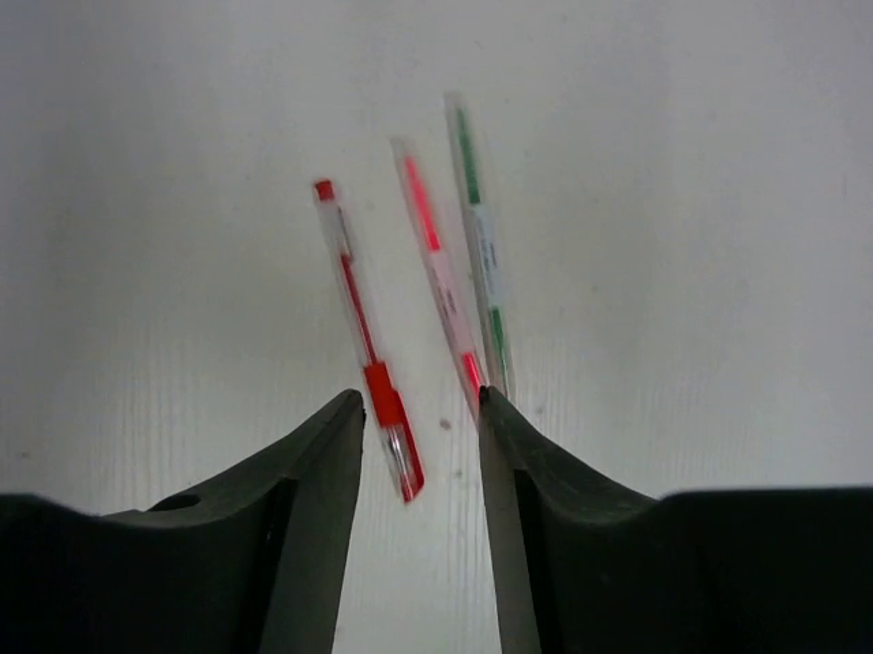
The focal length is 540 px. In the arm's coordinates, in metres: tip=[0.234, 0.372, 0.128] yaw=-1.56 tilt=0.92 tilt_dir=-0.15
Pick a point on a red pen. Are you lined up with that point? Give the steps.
Red pen: pixel (404, 462)
Going straight down, the gripper lands at: (385, 380)
Error right in the picture ≈ 0.009 m
Error up in the picture ≈ -0.038 m
Picture right, in the arm's axes = (cos(yaw), sin(yaw)) = (cos(-1.56), sin(-1.56)) = (0.011, -1.000)
Picture up, in the arm's axes = (-sin(yaw), cos(yaw)) = (1.000, 0.011)
Move = error right × picture right + error up × picture up = 0.009 × (0.011, -1.000) + (-0.038) × (1.000, 0.011) = (-0.038, -0.009) m
Goal = tip + move = (0.234, 0.372) + (-0.038, -0.009) = (0.196, 0.363) m
Distance to move = √((-0.038)² + (-0.009)²) = 0.039 m
Lined up (within 0.02 m)? 0.039 ≥ 0.02, so no
